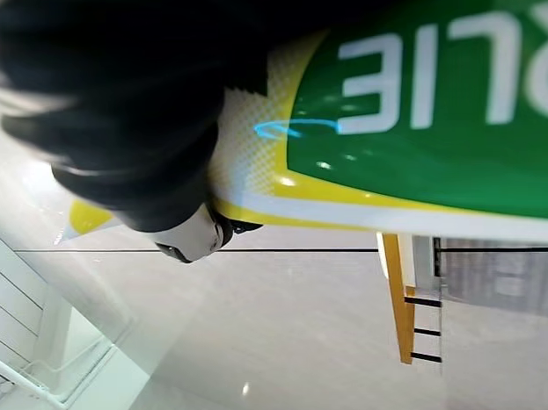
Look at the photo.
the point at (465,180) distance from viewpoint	0.071 metres.
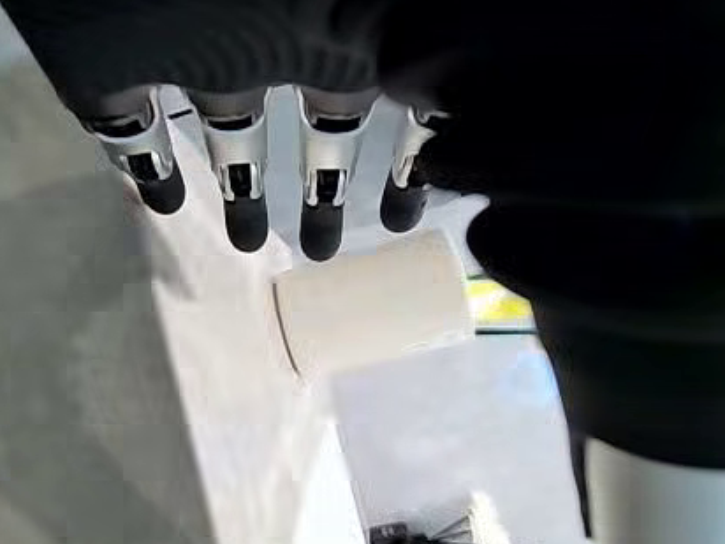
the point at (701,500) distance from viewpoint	0.074 metres.
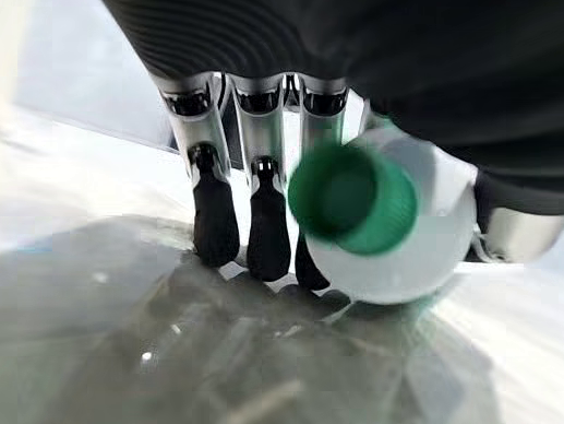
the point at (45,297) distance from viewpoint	0.115 metres.
